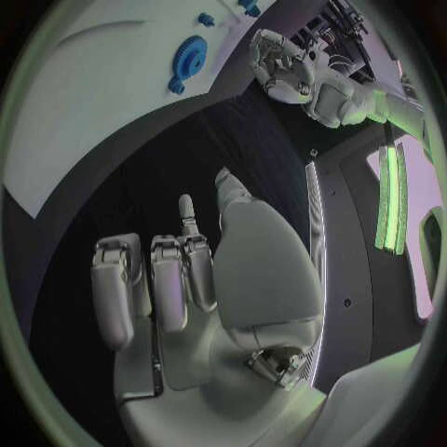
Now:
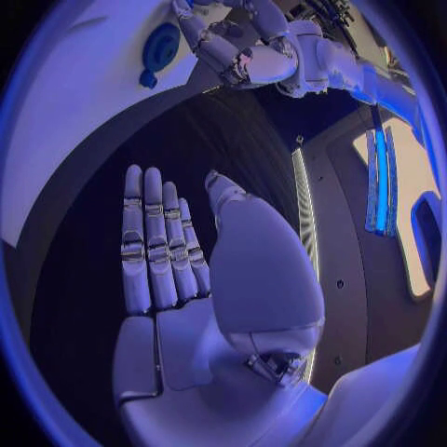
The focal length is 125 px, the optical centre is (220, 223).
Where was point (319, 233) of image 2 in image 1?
[329, 248]
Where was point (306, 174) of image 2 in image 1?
[319, 188]
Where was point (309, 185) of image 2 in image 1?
[321, 199]
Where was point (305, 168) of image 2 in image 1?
[319, 181]
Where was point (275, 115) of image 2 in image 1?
[289, 126]
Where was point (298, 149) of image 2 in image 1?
[312, 162]
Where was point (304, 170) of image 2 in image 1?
[318, 184]
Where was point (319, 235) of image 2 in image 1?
[329, 250]
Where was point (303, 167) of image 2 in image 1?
[316, 180]
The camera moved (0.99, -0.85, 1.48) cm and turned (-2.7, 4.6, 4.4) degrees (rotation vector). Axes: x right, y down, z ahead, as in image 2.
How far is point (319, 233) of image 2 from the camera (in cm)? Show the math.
In image 1: (329, 248)
Lens distortion: too large to triangulate
Depth ~ 151.9 cm
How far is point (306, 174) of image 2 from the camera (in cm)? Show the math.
In image 1: (319, 188)
Lens distortion: too large to triangulate
Depth ~ 207.5 cm
